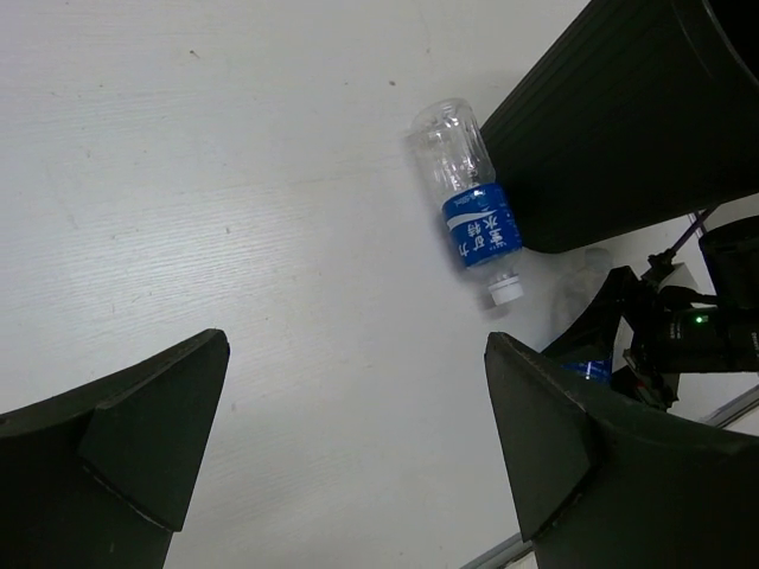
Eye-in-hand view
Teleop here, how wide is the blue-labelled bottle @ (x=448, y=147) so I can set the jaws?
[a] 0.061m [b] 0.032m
[a]
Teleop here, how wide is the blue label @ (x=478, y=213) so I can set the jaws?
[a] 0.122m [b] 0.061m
[b]
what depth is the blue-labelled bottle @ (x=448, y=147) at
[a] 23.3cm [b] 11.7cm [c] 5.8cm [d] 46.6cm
[d]
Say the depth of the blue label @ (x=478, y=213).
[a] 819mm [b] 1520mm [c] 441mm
[c]
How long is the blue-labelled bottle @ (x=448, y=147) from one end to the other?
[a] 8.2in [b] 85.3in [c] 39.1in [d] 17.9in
[a]
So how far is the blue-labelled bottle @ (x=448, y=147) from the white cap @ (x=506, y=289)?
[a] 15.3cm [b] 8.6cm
[a]
